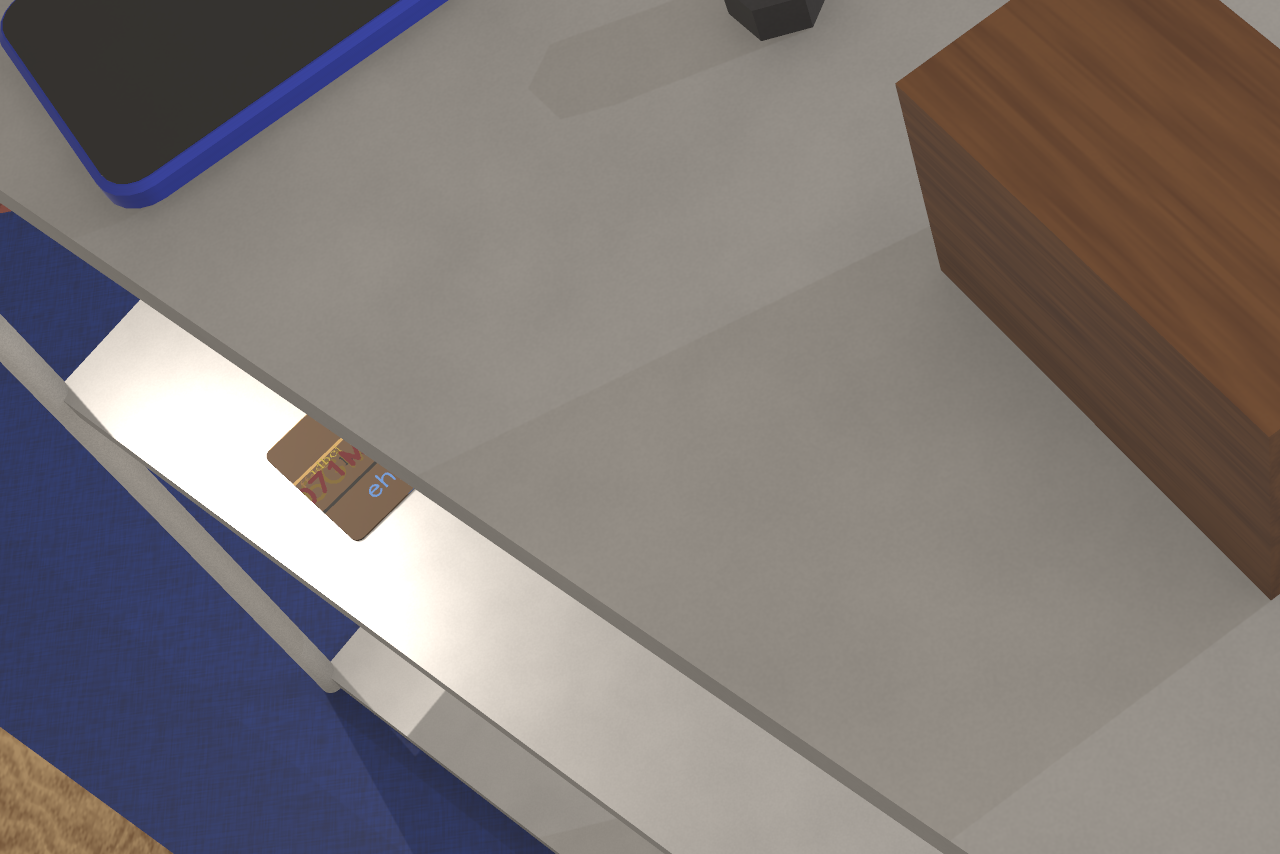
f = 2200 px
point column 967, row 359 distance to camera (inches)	16.1
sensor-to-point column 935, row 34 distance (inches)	17.6
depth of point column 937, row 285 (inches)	16.5
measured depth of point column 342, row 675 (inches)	40.5
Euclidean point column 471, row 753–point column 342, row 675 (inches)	3.1
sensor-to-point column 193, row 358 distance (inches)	31.4
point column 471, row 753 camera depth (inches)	39.1
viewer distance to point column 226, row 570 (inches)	36.5
